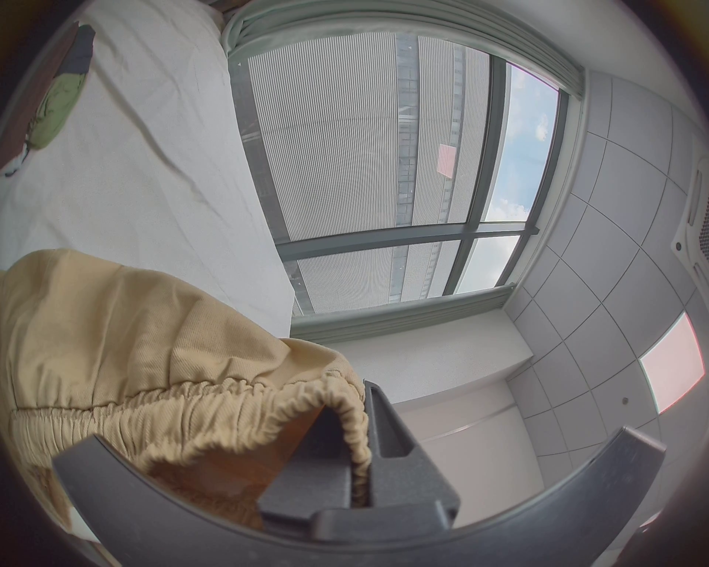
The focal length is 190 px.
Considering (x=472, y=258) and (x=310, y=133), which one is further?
(x=472, y=258)

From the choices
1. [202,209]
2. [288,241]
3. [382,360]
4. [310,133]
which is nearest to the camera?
[202,209]

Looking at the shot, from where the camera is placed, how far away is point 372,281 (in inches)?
66.45

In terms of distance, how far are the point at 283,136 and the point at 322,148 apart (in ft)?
0.796

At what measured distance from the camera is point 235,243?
28.56 inches

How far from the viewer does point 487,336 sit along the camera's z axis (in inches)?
76.41

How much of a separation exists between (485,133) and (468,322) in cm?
197.9

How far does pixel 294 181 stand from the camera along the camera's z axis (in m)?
1.112

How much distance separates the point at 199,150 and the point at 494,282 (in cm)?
281.3

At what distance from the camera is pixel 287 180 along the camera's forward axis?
3.618 ft

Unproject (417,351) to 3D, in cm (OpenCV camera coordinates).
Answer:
(68.7, 71.7, 191.2)

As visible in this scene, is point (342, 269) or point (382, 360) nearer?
point (342, 269)

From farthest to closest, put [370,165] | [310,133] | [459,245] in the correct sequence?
[459,245]
[370,165]
[310,133]

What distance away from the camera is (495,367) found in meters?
1.681

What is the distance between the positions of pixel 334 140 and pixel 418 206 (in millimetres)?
771

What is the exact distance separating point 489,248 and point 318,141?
1.792 metres

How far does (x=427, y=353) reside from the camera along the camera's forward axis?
188.6 centimetres

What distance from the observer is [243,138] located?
0.849 meters

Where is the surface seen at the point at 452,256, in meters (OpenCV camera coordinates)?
(0.940, -0.261, 1.663)

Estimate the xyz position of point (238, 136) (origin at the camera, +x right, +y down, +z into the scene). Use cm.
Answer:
(-58.9, -76.4, 73.8)

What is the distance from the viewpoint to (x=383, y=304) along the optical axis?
1916mm

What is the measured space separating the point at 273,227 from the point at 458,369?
2.172 metres

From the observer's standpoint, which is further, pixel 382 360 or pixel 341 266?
pixel 382 360
